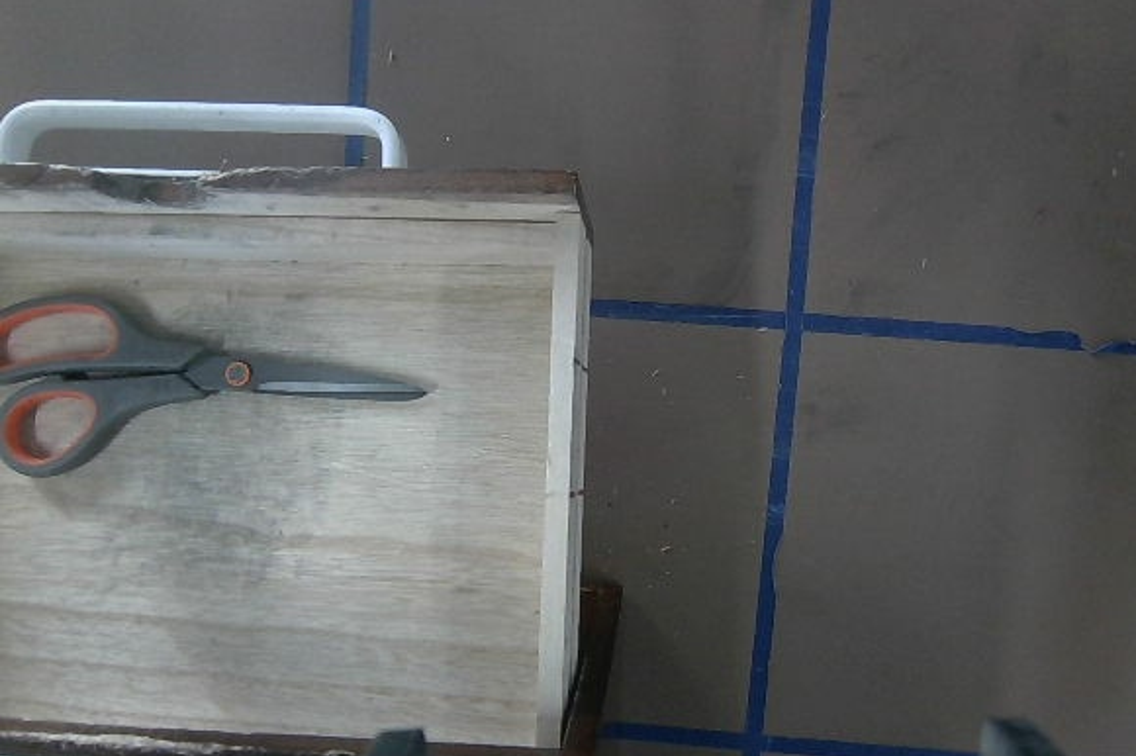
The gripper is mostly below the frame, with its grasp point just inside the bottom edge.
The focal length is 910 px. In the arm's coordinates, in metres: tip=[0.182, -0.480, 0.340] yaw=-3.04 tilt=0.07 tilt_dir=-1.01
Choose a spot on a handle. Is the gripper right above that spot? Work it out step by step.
Handle: at (42, 116)
Going straight down, the gripper lands at: (678, 498)
Offset right in the image: about -0.257 m
Offset up in the image: about 0.179 m
Image right, in the arm's axes = (cos(yaw), sin(yaw)) = (cos(-3.04), sin(-3.04)) = (-0.995, -0.101)
Image up, in the arm's axes = (-sin(yaw), cos(yaw)) = (0.101, -0.995)
Move = offset right * image right + offset up * image up = -0.257 * (-0.995, -0.101) + 0.179 * (0.101, -0.995) = (0.274, -0.152) m
Goal = tip + move = (0.182, -0.480) + (0.274, -0.152) = (0.456, -0.632) m
Distance to move = sqrt(0.274^2 + (-0.152)^2) = 0.313 m
Lined up (within 0.02 m)? 0.313 >= 0.02, so no
